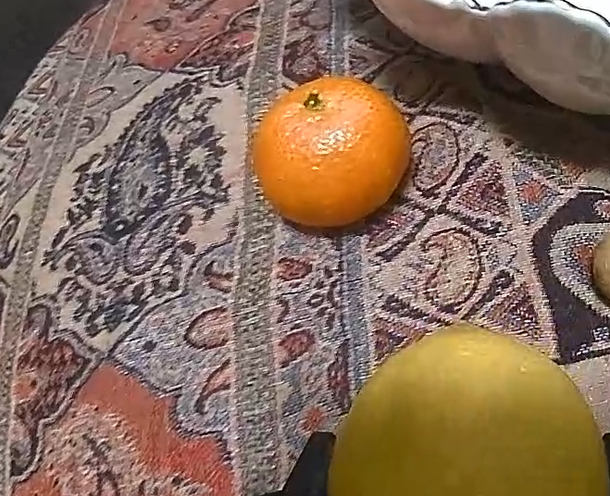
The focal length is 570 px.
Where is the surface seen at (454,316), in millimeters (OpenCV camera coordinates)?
(41, 19, 152)

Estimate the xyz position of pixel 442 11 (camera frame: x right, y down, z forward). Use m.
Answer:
(0.035, -0.067, 0.147)

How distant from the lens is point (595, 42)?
0.114 metres

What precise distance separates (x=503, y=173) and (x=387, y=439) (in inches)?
4.31

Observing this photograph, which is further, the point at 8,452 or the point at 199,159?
the point at 199,159

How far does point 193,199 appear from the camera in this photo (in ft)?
0.668

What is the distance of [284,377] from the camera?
6.19 inches

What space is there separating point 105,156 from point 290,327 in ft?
0.414

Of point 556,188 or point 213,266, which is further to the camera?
point 213,266

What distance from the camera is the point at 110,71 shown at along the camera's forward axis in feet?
0.913

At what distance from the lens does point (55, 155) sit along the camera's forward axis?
0.253 metres

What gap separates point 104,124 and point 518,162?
0.604ft

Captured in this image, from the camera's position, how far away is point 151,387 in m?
0.168

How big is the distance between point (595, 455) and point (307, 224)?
11.1cm

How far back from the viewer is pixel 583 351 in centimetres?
13.6

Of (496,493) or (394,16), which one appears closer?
(496,493)

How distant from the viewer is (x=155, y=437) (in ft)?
0.518

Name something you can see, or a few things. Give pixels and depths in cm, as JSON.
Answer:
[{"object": "yellow citrus", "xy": [469, 479], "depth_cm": 8.2}, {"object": "desk", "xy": [122, 188], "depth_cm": 22.1}]
